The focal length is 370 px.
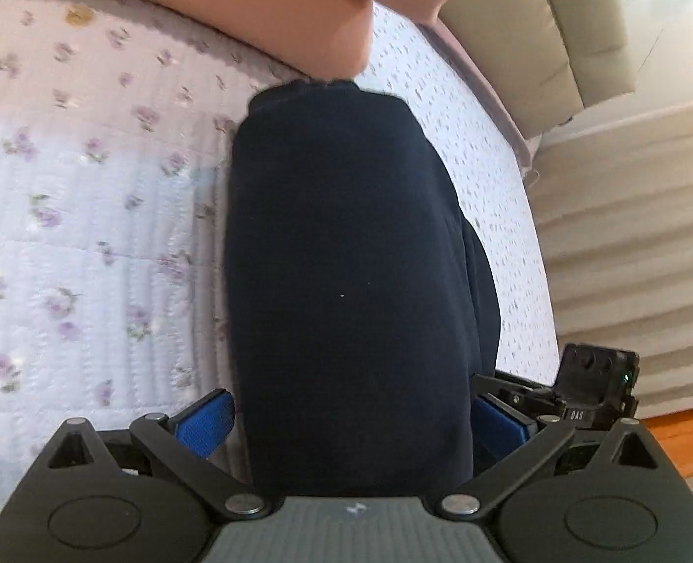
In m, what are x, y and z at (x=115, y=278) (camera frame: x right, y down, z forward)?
(-0.099, -0.003, 0.135)

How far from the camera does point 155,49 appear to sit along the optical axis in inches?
5.97

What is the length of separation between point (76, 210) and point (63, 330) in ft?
0.158

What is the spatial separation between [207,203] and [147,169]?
4.0 cm

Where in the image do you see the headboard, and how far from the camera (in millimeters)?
(537, 42), 837 millimeters

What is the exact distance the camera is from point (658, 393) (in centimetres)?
106.5

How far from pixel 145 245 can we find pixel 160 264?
1.2 cm

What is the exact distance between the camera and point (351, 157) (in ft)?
0.503

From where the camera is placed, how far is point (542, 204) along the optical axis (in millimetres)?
1691

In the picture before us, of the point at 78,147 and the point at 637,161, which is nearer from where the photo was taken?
the point at 78,147

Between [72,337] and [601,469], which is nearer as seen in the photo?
[601,469]

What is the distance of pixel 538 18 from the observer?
0.752 metres

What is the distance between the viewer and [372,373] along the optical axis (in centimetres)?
13.1

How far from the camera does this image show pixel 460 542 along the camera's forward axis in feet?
0.153

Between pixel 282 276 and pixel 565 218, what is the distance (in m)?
1.856

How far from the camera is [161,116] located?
153 millimetres

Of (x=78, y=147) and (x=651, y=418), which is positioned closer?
(x=78, y=147)

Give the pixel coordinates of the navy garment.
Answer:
[349,274]

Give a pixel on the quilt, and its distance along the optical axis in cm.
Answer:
[73,234], 11.9 cm

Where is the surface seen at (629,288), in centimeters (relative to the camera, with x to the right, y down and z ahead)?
(127.6, 1.1, 130.2)
